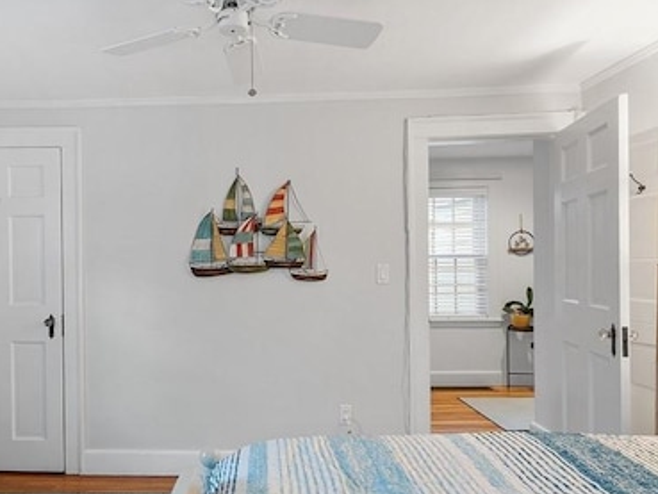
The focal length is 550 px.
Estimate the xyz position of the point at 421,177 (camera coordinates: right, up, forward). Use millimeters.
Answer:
(523, 406, 3408)

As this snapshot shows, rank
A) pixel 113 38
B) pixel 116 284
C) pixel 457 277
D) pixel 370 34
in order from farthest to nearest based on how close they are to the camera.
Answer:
pixel 457 277 > pixel 116 284 > pixel 113 38 > pixel 370 34

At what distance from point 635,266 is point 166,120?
263cm

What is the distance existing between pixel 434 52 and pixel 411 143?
26.8 inches

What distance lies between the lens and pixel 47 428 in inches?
124

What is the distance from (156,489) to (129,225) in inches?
61.0

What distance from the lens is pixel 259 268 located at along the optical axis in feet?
10.7

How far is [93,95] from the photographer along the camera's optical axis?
315cm

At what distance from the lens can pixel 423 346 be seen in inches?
133

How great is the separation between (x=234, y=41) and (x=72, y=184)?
74.2 inches

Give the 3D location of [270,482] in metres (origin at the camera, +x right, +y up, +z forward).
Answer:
(-0.15, -0.60, 1.37)

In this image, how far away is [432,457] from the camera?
5.27ft

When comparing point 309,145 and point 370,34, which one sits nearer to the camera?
point 370,34

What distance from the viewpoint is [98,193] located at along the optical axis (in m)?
3.22

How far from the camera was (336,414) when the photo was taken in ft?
10.9

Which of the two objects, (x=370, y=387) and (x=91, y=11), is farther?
(x=370, y=387)

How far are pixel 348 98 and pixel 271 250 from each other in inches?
39.7

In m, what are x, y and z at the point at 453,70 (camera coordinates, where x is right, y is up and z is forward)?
(0.63, 0.92, 3.06)

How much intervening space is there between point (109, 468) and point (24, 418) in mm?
616

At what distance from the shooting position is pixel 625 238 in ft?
8.32

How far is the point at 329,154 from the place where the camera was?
11.0 ft

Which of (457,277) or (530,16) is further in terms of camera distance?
(457,277)

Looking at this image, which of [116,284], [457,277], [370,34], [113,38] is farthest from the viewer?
[457,277]
